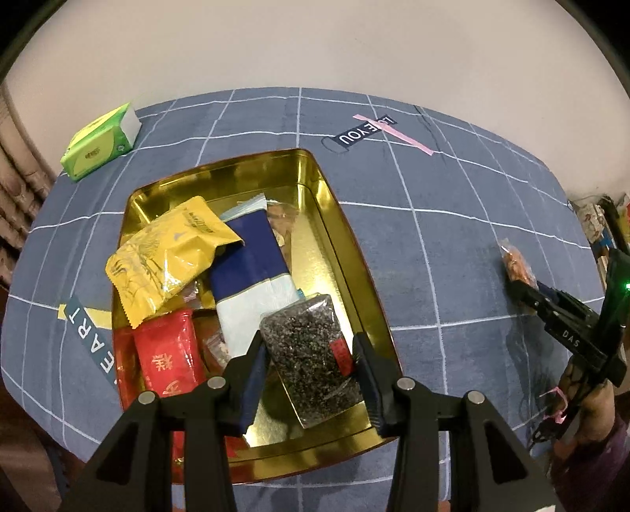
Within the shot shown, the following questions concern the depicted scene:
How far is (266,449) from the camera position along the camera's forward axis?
0.14 meters

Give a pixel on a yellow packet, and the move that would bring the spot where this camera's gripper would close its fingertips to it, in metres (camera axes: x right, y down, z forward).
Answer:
[169,256], offset (-0.086, -0.044, 0.000)

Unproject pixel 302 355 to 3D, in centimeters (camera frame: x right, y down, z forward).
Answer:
(-0.3, 3.6, 10.2)

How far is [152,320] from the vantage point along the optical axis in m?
0.14

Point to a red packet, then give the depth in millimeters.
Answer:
(169, 358), 132 millimeters

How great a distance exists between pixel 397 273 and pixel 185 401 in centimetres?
18.9

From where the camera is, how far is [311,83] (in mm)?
348

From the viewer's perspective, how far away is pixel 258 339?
105 millimetres

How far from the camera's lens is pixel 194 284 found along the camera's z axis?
162mm

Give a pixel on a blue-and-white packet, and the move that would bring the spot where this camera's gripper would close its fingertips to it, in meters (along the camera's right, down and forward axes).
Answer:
(252, 280), offset (-0.036, -0.030, 0.019)

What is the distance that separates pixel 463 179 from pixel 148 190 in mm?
384

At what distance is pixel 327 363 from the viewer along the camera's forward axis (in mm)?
102

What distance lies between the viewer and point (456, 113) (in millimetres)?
365

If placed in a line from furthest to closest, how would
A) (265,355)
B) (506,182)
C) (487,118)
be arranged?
(487,118) → (506,182) → (265,355)

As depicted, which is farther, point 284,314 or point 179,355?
point 179,355

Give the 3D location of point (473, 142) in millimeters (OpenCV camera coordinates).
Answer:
(312, -249, 336)

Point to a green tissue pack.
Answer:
(100,144)

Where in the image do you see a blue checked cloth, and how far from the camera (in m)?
[453,244], 0.225 m

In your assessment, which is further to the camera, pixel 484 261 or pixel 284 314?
pixel 484 261

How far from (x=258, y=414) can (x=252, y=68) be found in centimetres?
50.2

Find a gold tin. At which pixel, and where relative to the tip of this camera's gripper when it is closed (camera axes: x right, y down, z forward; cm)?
(315,185), offset (0.5, -11.1, 7.4)

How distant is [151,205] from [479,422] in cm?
27.1

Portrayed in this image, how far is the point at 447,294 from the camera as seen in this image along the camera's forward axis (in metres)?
0.20
